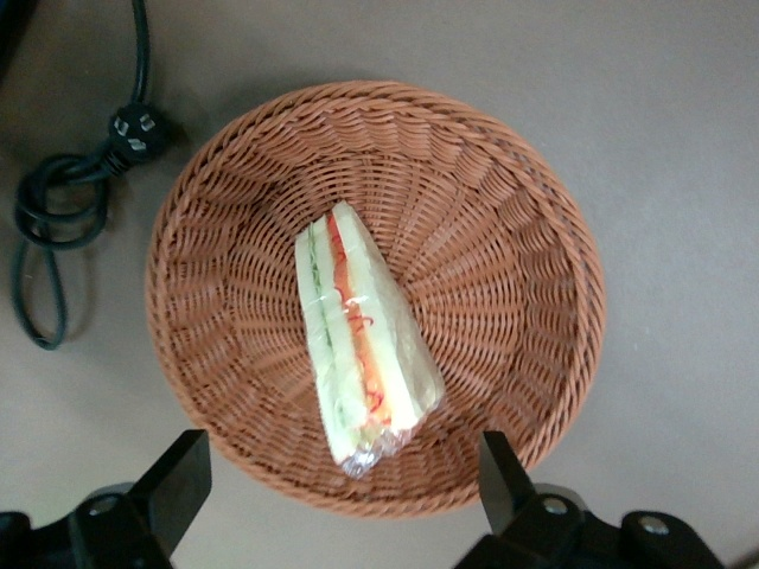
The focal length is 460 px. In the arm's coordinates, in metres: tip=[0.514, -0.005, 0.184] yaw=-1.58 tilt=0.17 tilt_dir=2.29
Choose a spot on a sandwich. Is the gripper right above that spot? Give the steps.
Sandwich: pixel (362, 344)
Where the gripper would land: (377, 348)
Error right in the picture ≈ -0.009 m
Error up in the picture ≈ 0.001 m
Picture right, in the arm's axes = (cos(yaw), sin(yaw)) = (cos(-1.58), sin(-1.58)) = (-0.009, -1.000)
Picture up, in the arm's axes = (-sin(yaw), cos(yaw)) = (1.000, -0.009)
Move = error right · picture right + error up · picture up = -0.009 · (-0.009, -1.000) + 0.001 · (1.000, -0.009) = (0.001, 0.009) m
Target = tip + move = (0.514, -0.005) + (0.001, 0.009) = (0.515, 0.004) m
Distance to move = √(0.001² + 0.009²) = 0.009 m
Lined up (within 0.02 m)? 0.009 < 0.02, so yes
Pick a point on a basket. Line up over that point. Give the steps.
Basket: pixel (522, 236)
Where the gripper would land: (377, 348)
Error right in the picture ≈ 0.085 m
Error up in the picture ≈ 0.048 m
Picture right, in the arm's axes = (cos(yaw), sin(yaw)) = (cos(-1.58), sin(-1.58)) = (-0.009, -1.000)
Picture up, in the arm's axes = (-sin(yaw), cos(yaw)) = (1.000, -0.009)
Move = error right · picture right + error up · picture up = 0.085 · (-0.009, -1.000) + 0.048 · (1.000, -0.009) = (0.047, -0.085) m
Target = tip + move = (0.514, -0.005) + (0.047, -0.085) = (0.561, -0.090) m
Distance to move = √(0.047² + (-0.085)²) = 0.097 m
Lined up to begin with (within 0.02 m)? 0.097 ≥ 0.02, so no
